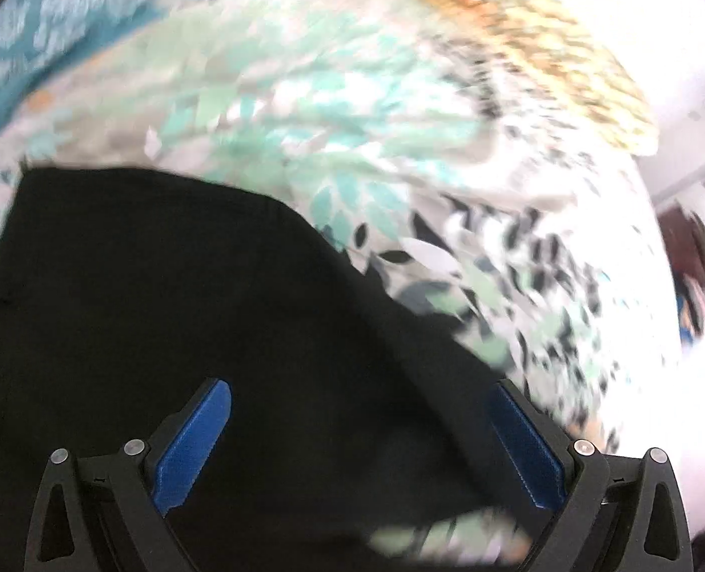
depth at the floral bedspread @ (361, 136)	27.5 cm
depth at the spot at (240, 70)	25.1 cm
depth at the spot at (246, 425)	14.6 cm
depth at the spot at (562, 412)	25.9 cm
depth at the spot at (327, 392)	16.6 cm
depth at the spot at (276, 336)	16.9 cm
